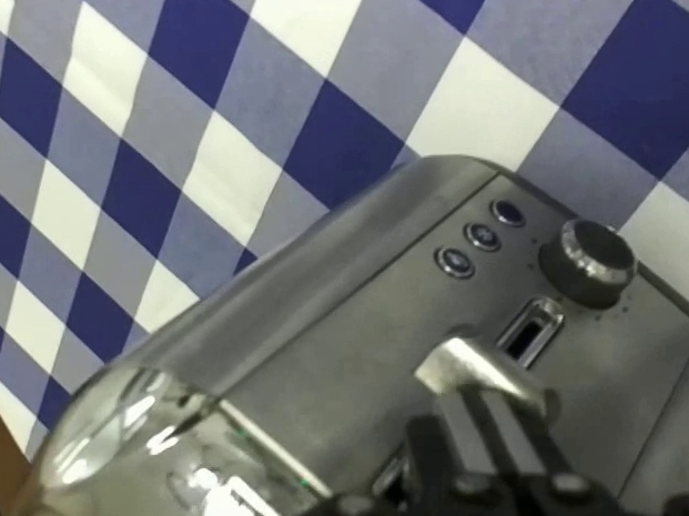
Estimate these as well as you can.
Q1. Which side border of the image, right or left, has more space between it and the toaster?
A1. left

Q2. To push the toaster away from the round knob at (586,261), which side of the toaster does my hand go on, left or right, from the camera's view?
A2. right

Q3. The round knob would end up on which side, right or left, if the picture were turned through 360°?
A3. right

